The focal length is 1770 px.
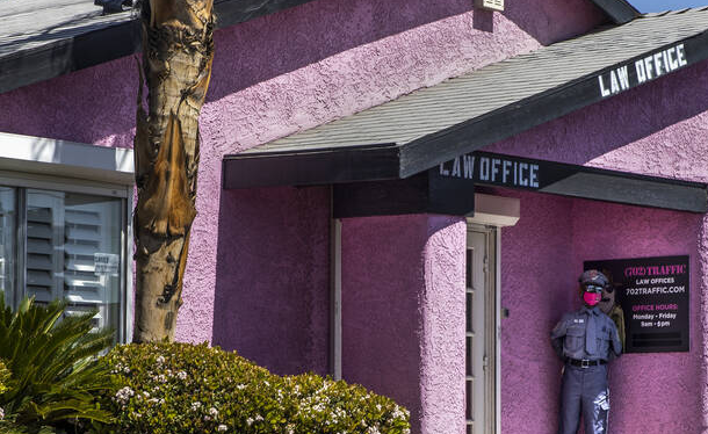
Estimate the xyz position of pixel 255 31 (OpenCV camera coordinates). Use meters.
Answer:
(-0.81, -1.53, 14.59)

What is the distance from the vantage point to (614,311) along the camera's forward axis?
16.3 meters

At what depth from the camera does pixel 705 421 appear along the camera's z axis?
15.7m

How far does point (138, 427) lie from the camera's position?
11.7 metres

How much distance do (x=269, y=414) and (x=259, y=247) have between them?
9.14 feet

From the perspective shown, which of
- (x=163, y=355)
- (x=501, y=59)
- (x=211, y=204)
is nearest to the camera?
(x=163, y=355)

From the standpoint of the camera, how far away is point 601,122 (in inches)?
609

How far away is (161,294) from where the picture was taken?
1261 centimetres

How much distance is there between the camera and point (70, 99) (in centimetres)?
1337

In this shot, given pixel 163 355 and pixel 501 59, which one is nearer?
pixel 163 355

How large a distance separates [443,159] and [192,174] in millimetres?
1931

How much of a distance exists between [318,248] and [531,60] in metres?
3.25

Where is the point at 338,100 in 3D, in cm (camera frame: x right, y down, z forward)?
(-14, -101, 1529)

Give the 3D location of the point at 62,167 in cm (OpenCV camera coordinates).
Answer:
(-218, -37, 1321)

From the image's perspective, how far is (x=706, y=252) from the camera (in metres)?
15.8

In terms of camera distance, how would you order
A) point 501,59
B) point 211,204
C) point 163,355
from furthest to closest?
point 501,59
point 211,204
point 163,355

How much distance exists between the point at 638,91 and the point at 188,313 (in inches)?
185

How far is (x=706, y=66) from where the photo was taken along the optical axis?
16.5m

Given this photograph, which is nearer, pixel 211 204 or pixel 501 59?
pixel 211 204

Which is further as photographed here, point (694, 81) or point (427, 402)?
point (694, 81)

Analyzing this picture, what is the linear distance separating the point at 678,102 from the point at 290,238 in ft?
12.9

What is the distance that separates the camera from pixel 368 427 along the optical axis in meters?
12.8

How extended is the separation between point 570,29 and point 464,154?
15.3ft
